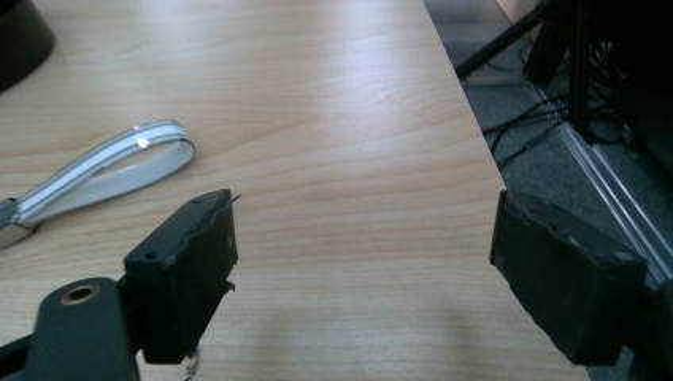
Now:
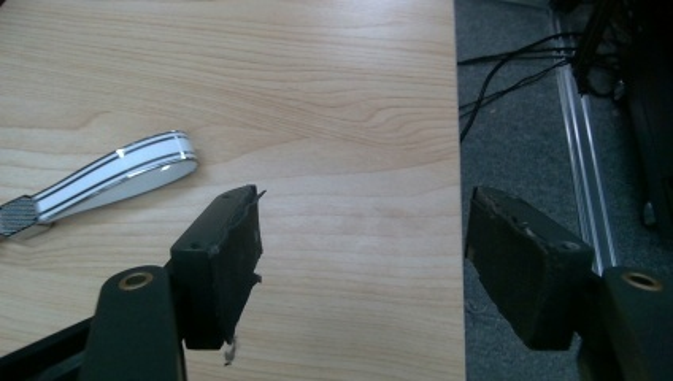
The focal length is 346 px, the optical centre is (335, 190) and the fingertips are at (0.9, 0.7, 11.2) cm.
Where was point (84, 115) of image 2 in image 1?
[85, 137]
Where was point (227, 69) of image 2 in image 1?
[225, 85]
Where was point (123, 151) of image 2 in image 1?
[108, 143]
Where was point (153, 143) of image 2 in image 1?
[141, 131]
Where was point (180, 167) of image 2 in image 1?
[174, 159]
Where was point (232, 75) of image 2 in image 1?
[229, 89]
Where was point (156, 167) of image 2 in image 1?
[145, 157]
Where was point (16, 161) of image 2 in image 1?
[12, 182]
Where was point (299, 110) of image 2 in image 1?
[296, 103]
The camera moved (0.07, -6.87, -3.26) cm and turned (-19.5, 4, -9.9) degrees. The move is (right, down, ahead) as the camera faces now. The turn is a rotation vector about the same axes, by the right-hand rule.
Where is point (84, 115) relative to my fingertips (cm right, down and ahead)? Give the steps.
Same point in image 1: (85, 137)
Lens distortion: small
With the camera's turn undone = (85, 137) rotated by (19.5, -4, 9.9) degrees = (31, -60)
Parallax in y = -60 - 115 = -175 px
Pixels from centre = -60 - 190 = -250 px
Depth = (focal length * move down - pixels from centre * move ahead) / parallax = (346 * (-6.87) - (-250) * (-3.26)) / (-175) = (-2377.02 - 815) / (-175) = -3192.02 / (-175) = 18.2 cm
Right of the camera = (x - centre x) * depth / focal length = (84 - 335) * 18.2 / 346 = -13.2 cm
Down from the camera = (y - centre y) * depth / focal length = (115 - 190) * 18.2 / 346 = -3.9 cm
From the fingertips = (right, down, depth) - fingertips = (-13.2, -3.9, 18.2) - (0.9, 0.7, 11.2) = (-14.1, -4.6, 7.0) cm
Would closing now pinch that exact spot? no
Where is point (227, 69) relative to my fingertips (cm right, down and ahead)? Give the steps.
Same point in image 1: (225, 85)
Lens distortion: small
With the camera's turn undone = (225, 85) rotated by (19.5, -4, 9.9) degrees = (208, -96)
Parallax in y = -96 - 69 = -165 px
Pixels from centre = -96 - 190 = -286 px
Depth = (focal length * move down - pixels from centre * move ahead) / parallax = (346 * (-6.87) - (-286) * (-3.26)) / (-165) = (-2377.02 - 932.36) / (-165) = -3309.38 / (-165) = 20.1 cm
Right of the camera = (x - centre x) * depth / focal length = (227 - 335) * 20.1 / 346 = -6.3 cm
Down from the camera = (y - centre y) * depth / focal length = (69 - 190) * 20.1 / 346 = -7.0 cm
From the fingertips = (right, down, depth) - fingertips = (-6.3, -7.0, 20.1) - (0.9, 0.7, 11.2) = (-7.2, -7.7, 8.9) cm
Would closing now pinch that exact spot? no
